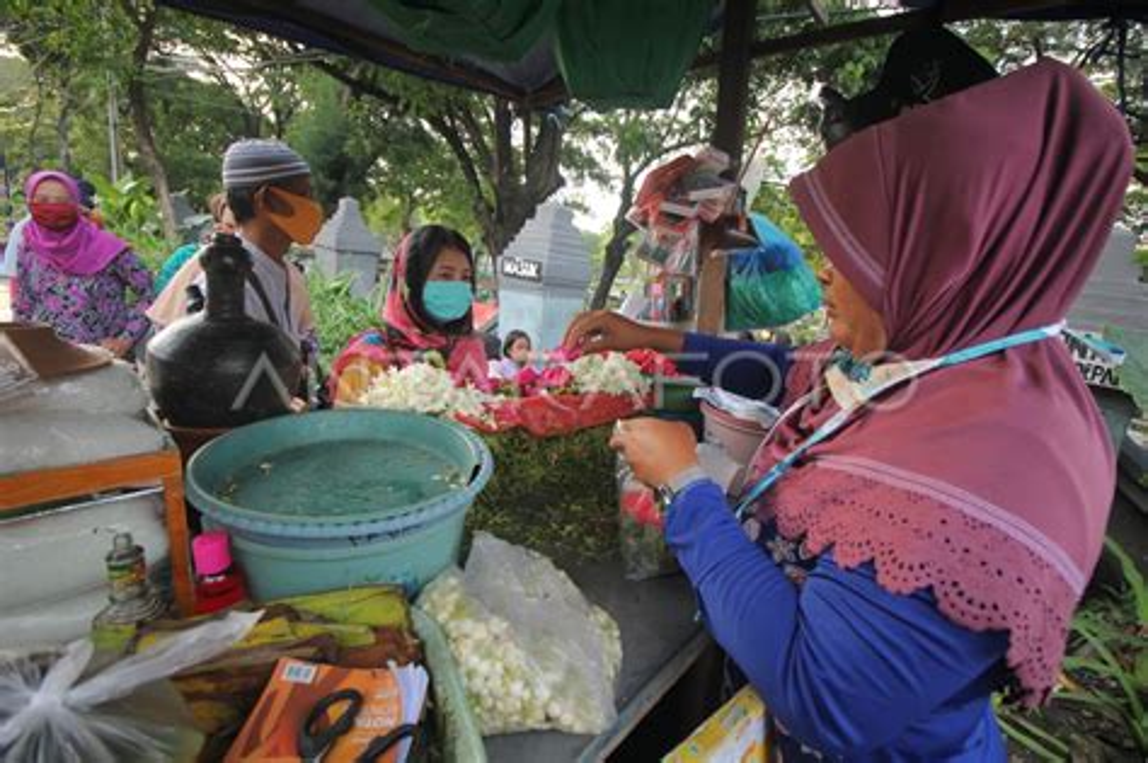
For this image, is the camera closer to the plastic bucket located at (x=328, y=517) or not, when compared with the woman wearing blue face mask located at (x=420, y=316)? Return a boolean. True
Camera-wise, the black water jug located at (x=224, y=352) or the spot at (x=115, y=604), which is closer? The spot at (x=115, y=604)
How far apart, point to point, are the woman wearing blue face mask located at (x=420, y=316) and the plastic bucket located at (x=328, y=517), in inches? 45.5 in
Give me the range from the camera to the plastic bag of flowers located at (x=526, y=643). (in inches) 37.8 in
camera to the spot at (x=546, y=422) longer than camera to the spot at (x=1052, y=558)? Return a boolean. True
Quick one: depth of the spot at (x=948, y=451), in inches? 31.4 in
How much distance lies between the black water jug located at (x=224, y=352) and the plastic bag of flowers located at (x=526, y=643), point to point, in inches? 23.4 in
